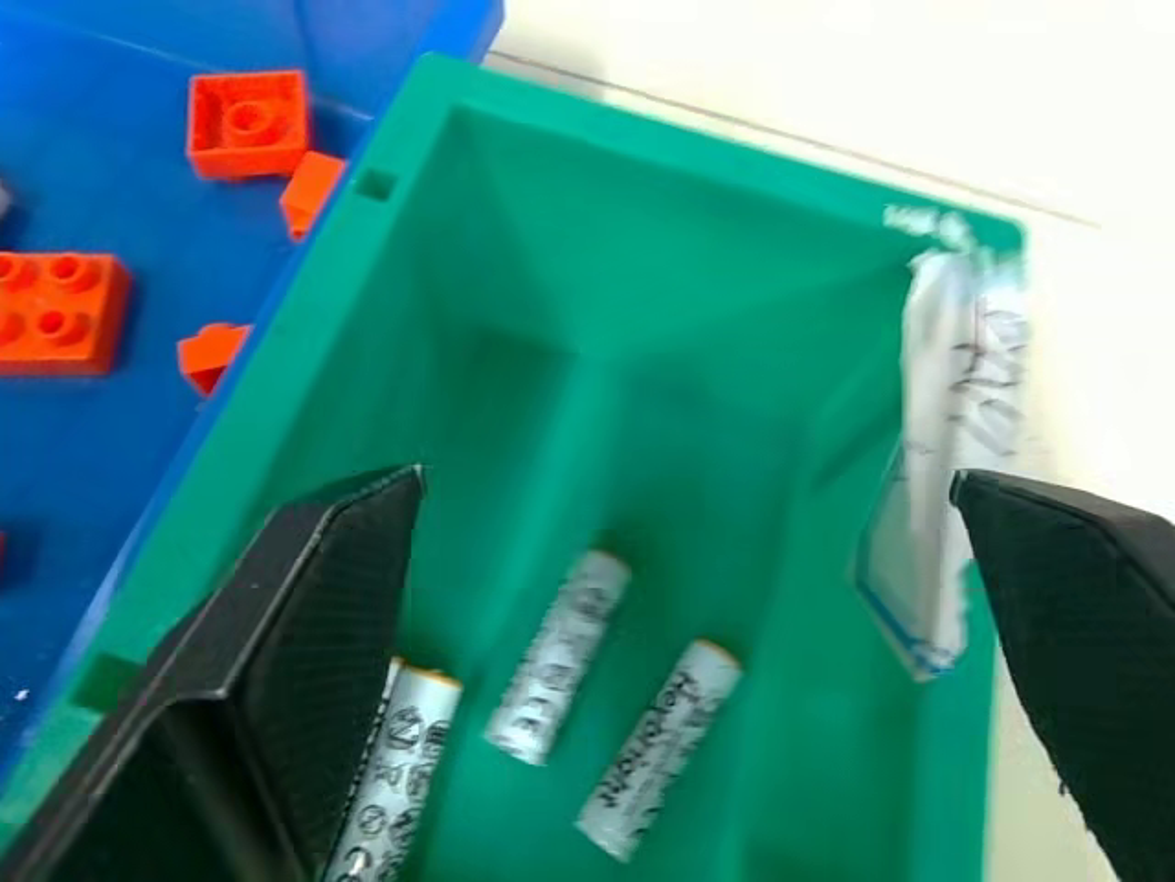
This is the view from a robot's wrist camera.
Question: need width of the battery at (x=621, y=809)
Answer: 1.4 centimeters.

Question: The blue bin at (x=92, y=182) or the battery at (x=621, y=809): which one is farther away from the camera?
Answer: The blue bin.

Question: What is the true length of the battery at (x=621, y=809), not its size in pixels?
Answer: 5.2 centimeters.

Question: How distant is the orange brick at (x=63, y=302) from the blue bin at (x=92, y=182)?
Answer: 4.6 centimeters.

